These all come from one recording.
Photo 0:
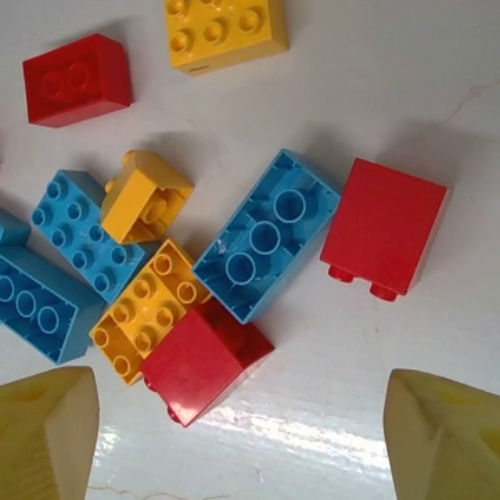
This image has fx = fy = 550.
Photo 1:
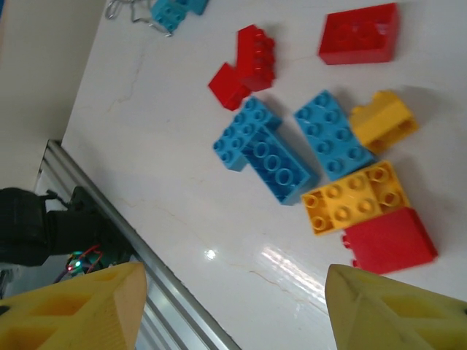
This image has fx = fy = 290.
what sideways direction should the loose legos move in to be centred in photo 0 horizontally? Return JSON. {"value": "right"}
